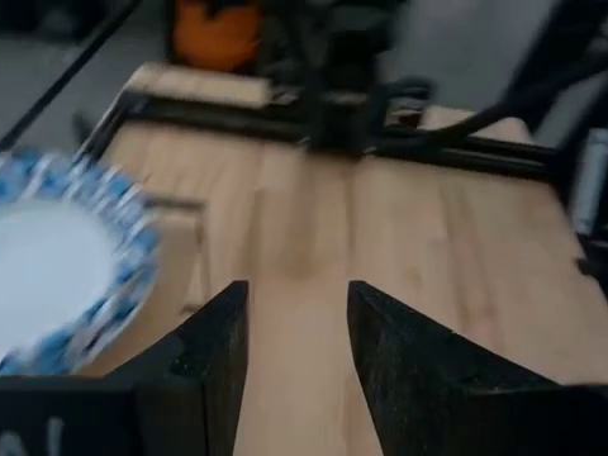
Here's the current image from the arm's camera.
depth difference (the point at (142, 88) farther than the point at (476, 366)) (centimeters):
67
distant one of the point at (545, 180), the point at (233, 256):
point at (545, 180)
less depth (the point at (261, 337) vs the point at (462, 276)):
point at (261, 337)
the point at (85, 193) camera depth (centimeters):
30
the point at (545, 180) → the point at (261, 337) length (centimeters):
56
